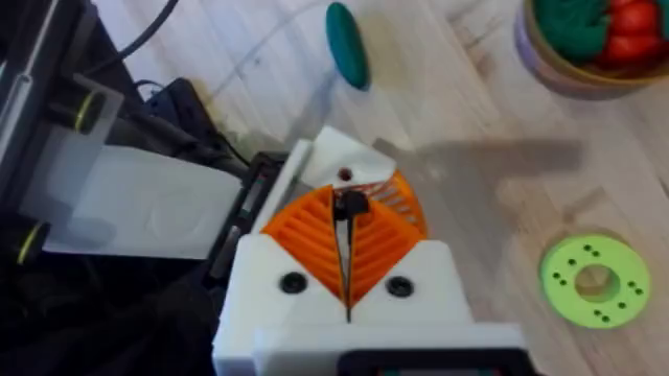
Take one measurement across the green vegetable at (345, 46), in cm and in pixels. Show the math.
True size ~ 3.2 cm
Edge pixels: (332, 51), (362, 41)
Apparent size = sqrt((362 - 332)**2 + (51 - 41)**2) = 32 px
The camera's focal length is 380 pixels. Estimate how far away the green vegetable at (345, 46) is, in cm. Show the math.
Distance from the camera = focal length * true size / apparent size = 380 * 3.2 / 32 = 38.0 cm
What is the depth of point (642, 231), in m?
0.359
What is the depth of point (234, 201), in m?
0.240
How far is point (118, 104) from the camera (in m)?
0.172
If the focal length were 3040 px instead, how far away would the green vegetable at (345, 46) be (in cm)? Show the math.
Distance from the camera = focal length * true size / apparent size = 3040 * 3.2 / 32 = 304.0 cm
